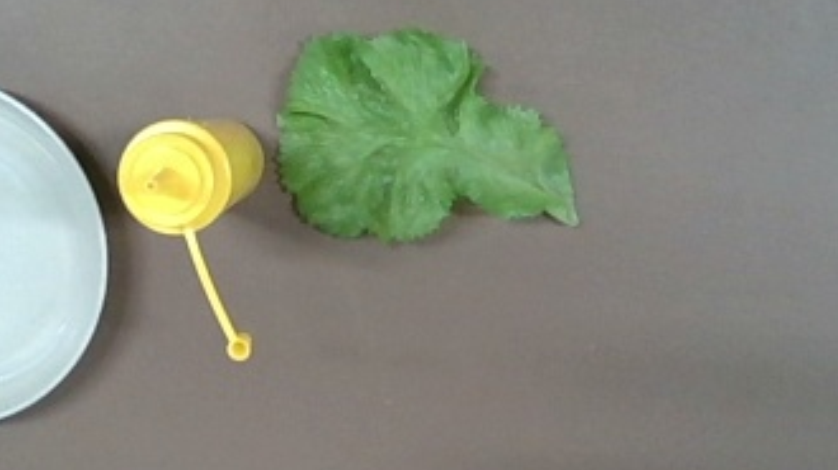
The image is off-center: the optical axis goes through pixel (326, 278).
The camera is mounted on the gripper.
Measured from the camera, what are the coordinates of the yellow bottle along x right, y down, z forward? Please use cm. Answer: (-5.6, -4.3, 39.2)
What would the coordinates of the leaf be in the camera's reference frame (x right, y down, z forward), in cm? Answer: (3.4, -7.7, 52.3)
